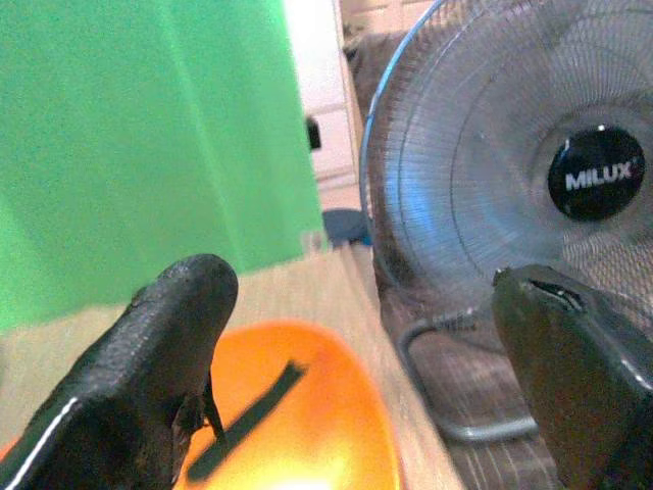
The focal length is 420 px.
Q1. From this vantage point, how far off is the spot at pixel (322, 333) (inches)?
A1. That's 11.7 in.

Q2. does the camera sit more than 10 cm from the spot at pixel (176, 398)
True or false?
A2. False.

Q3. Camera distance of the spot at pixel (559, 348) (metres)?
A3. Roughly 0.074 m from the viewpoint.

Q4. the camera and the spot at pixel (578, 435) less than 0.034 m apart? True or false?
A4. False.

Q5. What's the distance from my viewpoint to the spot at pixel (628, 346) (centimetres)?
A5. Close to 6.3 cm.

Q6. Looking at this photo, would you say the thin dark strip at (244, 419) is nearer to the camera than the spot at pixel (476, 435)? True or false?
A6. True.

